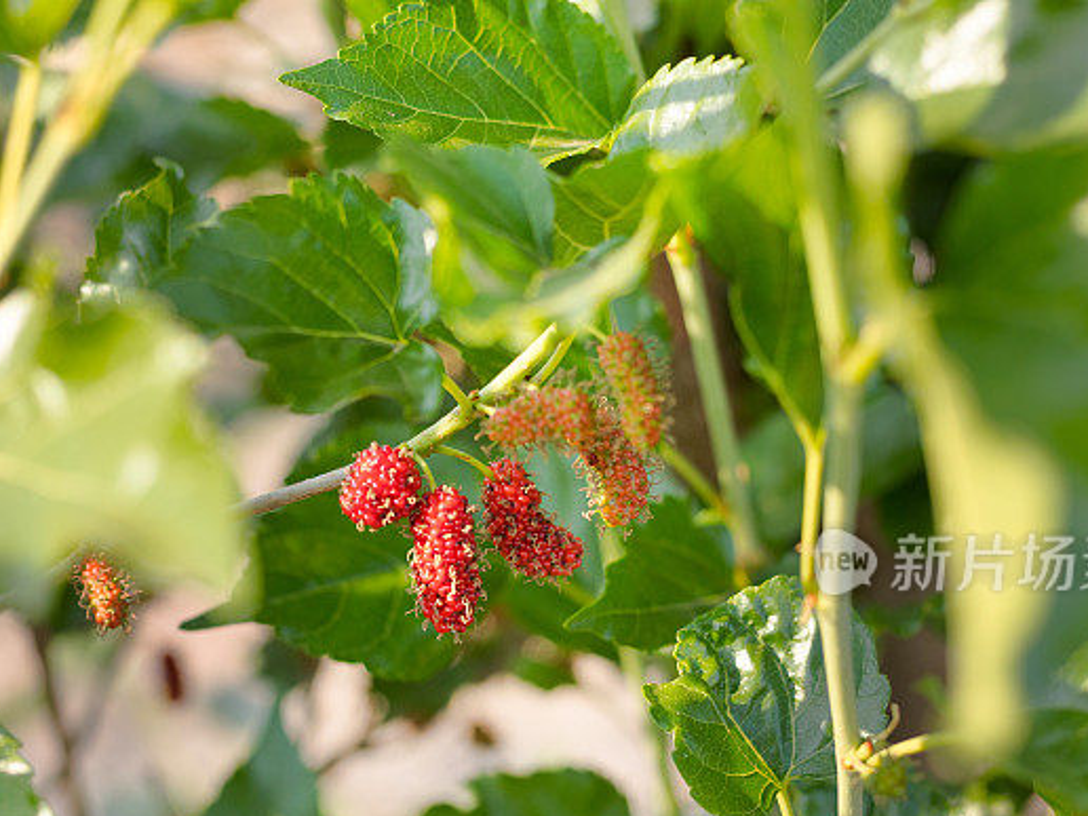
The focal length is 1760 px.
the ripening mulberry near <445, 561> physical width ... 1 centimeter
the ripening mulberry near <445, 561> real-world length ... 2 centimeters
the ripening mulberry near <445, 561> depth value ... 27 centimeters
